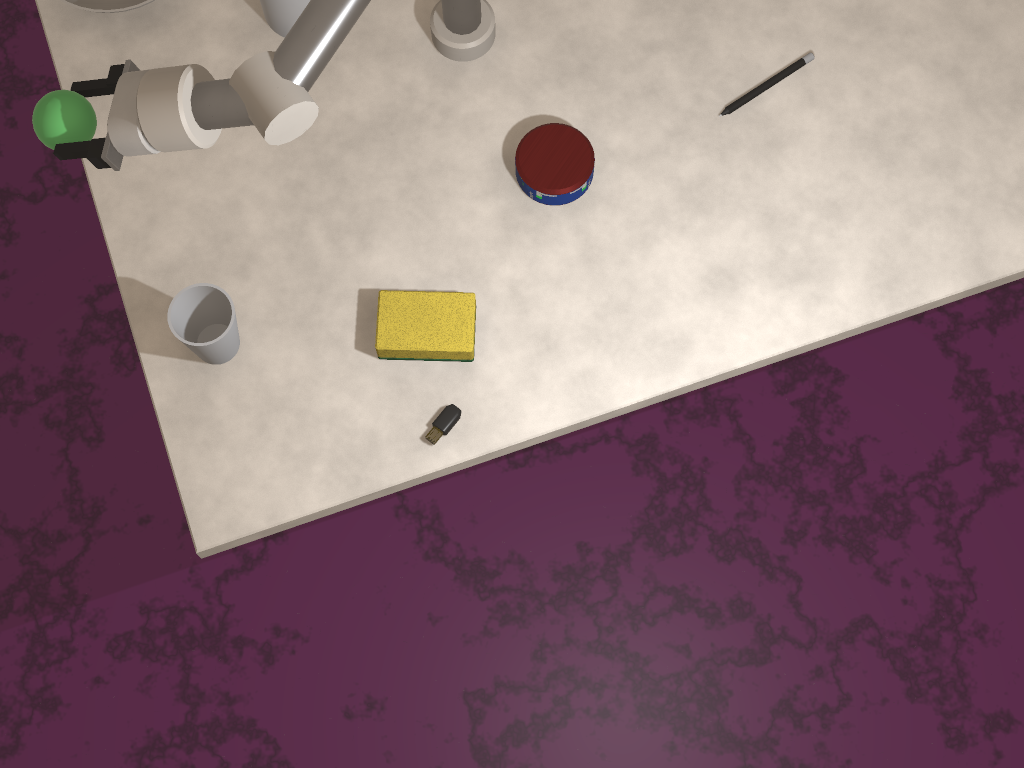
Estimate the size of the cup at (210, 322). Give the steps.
Physical size ≈ 8.1 cm
Endpoints: (178, 294), (238, 347)
Size in the image = √((238 - 178)² + (347 - 294)²) = 80 px
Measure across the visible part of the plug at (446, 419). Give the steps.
Physical size ≈ 4.5 cm
Endpoints: (429, 441), (457, 407)
Size in the image = √((457 - 429)² + (441 - 407)²) = 44 px
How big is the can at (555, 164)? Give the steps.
Physical size ≈ 8.9 cm
Endpoints: (555, 123), (555, 205)
Size in the image = 205 - 123 = 82 px
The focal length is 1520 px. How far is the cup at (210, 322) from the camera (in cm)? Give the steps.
Depth = focal length · physical size / size in the image = 1520 · 8.1 / 80 = 153.9 cm
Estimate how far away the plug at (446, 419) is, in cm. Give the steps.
Depth = focal length · physical size / size in the image = 1520 · 4.5 / 44 = 155.5 cm
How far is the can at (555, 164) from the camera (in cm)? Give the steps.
Depth = focal length · physical size / size in the image = 1520 · 8.9 / 82 = 165.0 cm
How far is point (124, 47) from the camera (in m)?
1.71
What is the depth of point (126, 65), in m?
1.38
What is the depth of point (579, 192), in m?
1.63
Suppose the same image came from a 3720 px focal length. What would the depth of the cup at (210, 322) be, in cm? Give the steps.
Depth = focal length · physical size / size in the image = 3720 · 8.1 / 80 = 376.6 cm
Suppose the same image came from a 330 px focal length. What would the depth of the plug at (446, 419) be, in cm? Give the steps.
Depth = focal length · physical size / size in the image = 330 · 4.5 / 44 = 33.8 cm
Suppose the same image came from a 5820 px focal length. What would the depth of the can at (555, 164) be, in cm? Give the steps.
Depth = focal length · physical size / size in the image = 5820 · 8.9 / 82 = 631.7 cm
